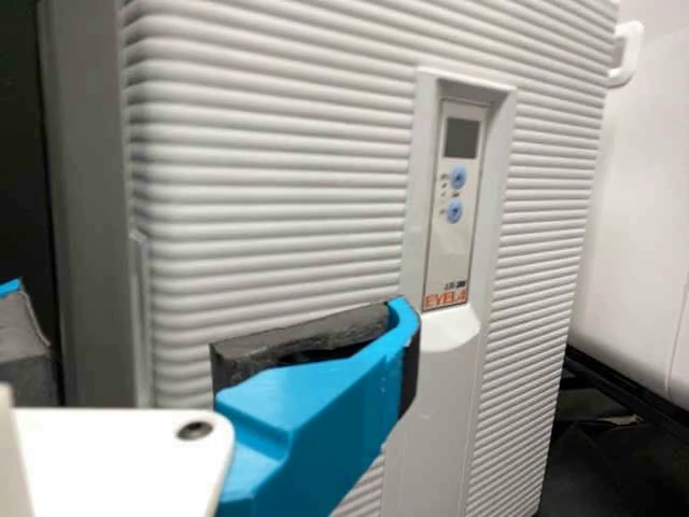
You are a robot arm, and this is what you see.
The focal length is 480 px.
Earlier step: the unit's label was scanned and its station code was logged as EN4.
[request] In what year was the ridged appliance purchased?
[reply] Can't tell from the photo.
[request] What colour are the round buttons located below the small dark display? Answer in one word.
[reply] Blue
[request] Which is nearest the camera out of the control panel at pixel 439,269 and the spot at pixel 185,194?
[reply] spot at pixel 185,194
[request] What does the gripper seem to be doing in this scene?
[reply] Possibly approaching a lab appliance.
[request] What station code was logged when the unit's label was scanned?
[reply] The logged station code was EN4.
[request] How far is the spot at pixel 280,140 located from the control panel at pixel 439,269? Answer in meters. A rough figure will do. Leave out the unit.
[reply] 0.12
